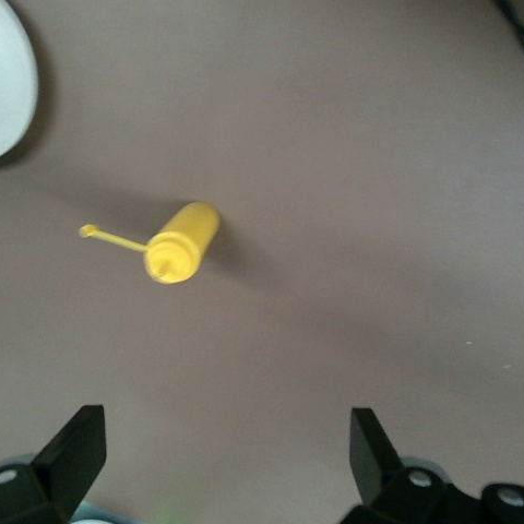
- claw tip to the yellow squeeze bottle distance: 228 millimeters
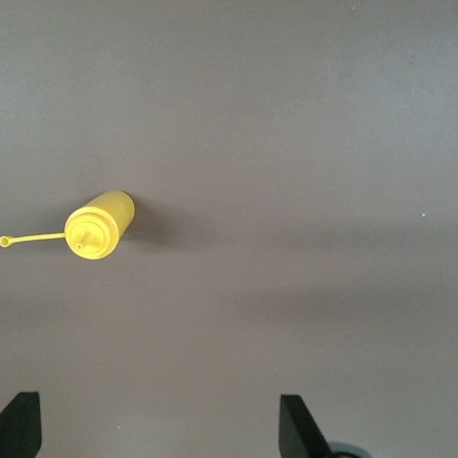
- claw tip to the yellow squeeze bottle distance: 213 millimeters
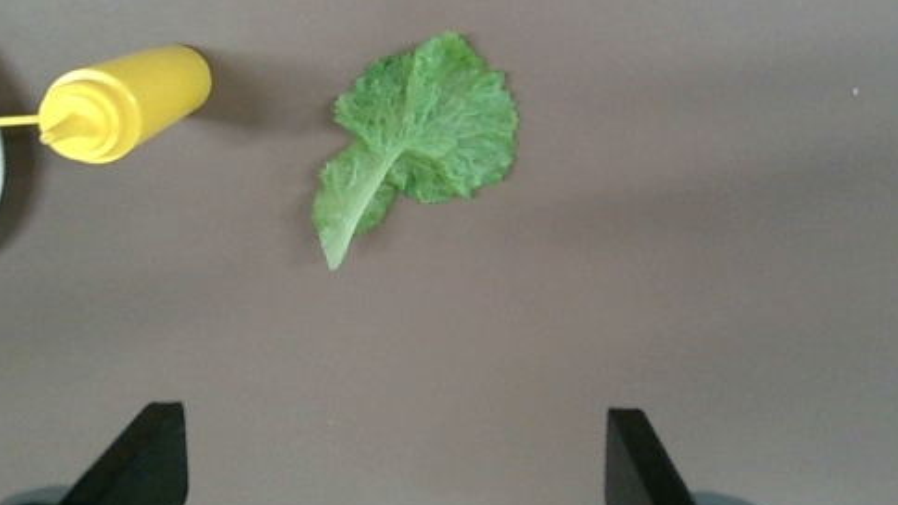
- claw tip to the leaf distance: 331 millimeters
